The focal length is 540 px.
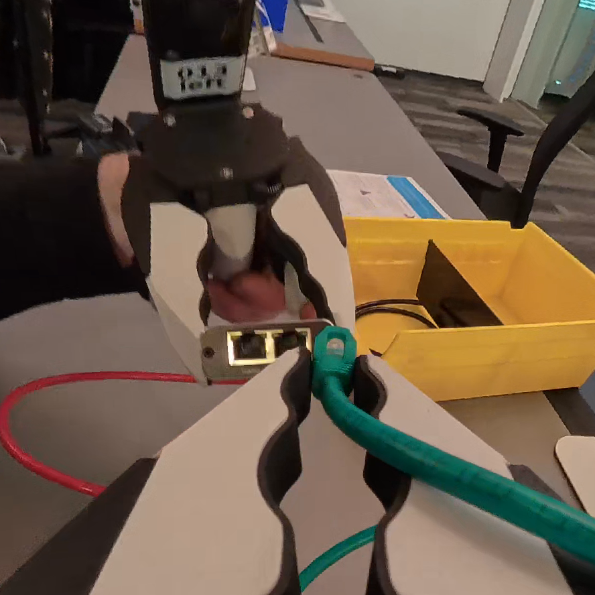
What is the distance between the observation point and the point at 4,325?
0.550 meters

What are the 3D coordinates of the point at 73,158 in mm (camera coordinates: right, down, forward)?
(-143, -82, 389)

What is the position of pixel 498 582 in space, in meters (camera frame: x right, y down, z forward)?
(0.027, 0.038, 0.065)

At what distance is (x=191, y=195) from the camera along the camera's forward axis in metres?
0.293

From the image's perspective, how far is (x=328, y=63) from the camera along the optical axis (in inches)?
78.19

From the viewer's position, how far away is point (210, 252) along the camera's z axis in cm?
27.4

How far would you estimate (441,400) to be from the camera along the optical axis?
53.2 cm

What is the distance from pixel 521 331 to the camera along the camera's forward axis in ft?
1.598

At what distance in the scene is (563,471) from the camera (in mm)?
474

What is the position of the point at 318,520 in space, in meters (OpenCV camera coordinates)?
(0.017, 0.177, 0.395)

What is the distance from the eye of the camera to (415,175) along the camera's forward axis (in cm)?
124.1

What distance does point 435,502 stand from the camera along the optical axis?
0.081 m
